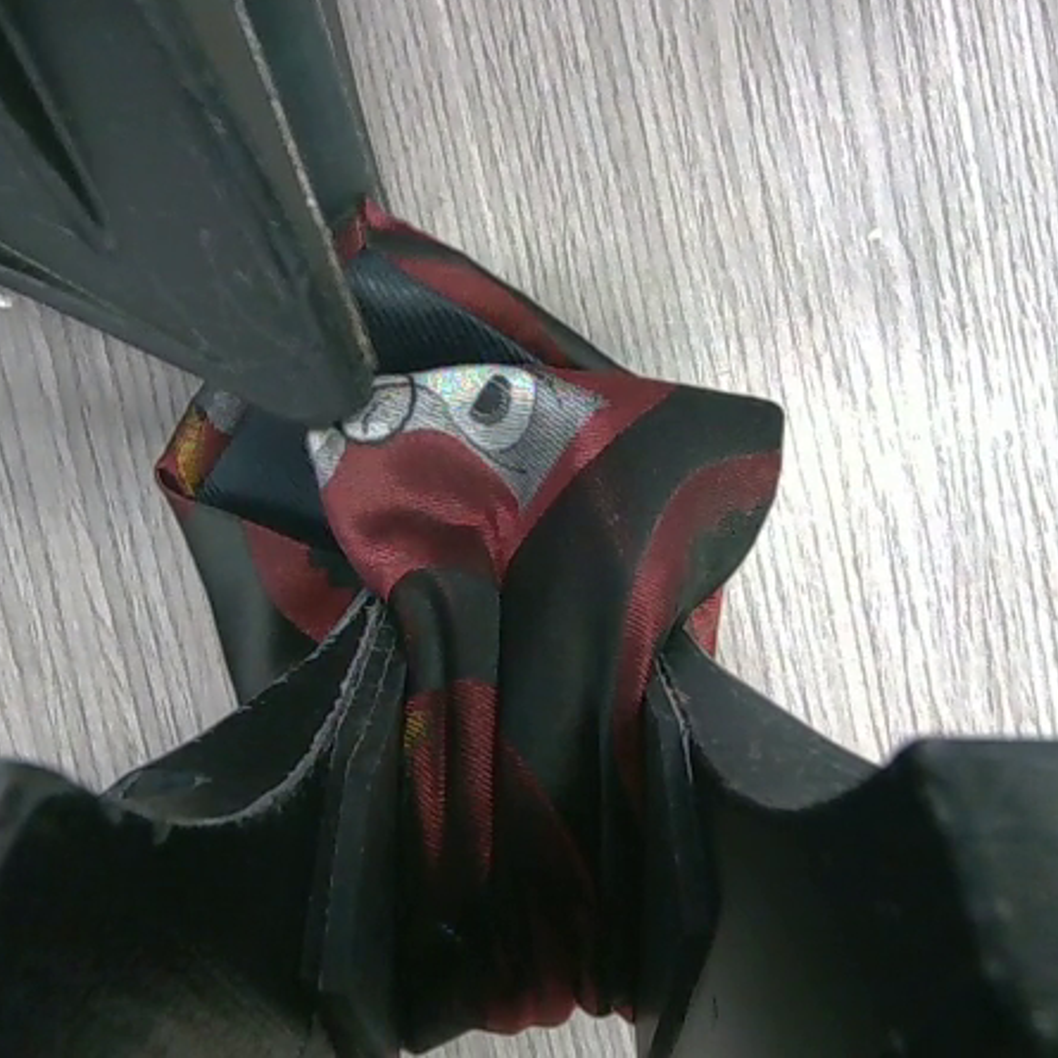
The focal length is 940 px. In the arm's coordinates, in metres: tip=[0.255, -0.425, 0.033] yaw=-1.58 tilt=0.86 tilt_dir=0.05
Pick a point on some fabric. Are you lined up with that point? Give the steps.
Fabric: pixel (545, 509)
Where the gripper would land if lowered straight down: (518, 606)
Error right in the picture ≈ 0.006 m
Error up in the picture ≈ 0.017 m
Picture right, in the arm's axes = (cos(yaw), sin(yaw)) = (cos(-1.58), sin(-1.58)) = (-0.009, -1.000)
Picture up, in the arm's axes = (-sin(yaw), cos(yaw)) = (1.000, -0.009)
Move = error right × picture right + error up × picture up = 0.006 × (-0.009, -1.000) + 0.017 × (1.000, -0.009) = (0.017, -0.006) m
Target = tip + move = (0.255, -0.425) + (0.017, -0.006) = (0.272, -0.431) m
Distance to move = √(0.017² + (-0.006)²) = 0.018 m
Lined up (within 0.02 m)? 0.018 < 0.02, so yes
